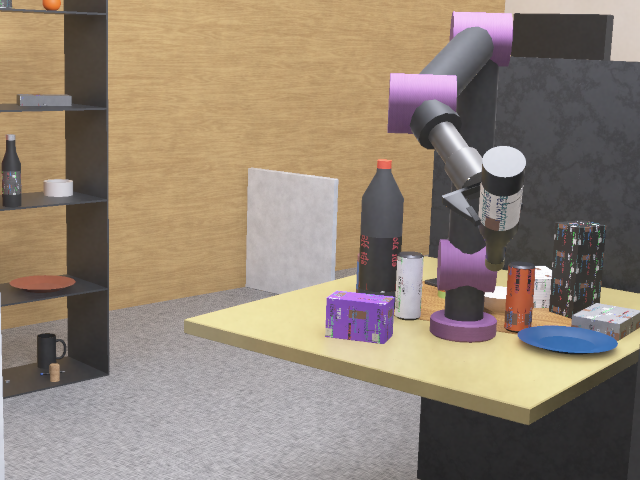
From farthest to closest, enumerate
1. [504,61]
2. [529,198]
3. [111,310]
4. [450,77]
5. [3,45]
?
1. [111,310]
2. [3,45]
3. [529,198]
4. [504,61]
5. [450,77]

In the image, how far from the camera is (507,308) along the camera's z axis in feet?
6.814

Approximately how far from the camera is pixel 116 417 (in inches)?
131.50

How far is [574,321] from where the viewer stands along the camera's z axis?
208.5cm

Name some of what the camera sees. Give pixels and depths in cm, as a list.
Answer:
- box [359,317]: 197.3 cm
- can [409,285]: 212.2 cm

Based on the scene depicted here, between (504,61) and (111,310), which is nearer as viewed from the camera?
(504,61)

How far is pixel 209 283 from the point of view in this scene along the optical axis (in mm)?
4991

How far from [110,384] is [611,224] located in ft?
6.232

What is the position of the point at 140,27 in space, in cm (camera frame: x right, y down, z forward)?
(-76.6, -90.7, 450.4)

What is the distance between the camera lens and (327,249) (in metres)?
4.796

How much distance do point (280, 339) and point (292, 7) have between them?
3.367 m

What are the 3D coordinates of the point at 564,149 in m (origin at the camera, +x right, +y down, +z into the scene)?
(0.592, -0.219, 2.554)

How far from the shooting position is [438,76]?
1697 millimetres

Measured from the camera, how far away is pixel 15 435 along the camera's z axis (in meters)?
3.164

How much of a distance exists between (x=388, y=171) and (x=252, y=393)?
5.301 feet

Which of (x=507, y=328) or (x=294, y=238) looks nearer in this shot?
(x=507, y=328)

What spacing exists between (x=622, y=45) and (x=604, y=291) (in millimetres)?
3582

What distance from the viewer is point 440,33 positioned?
5860 millimetres
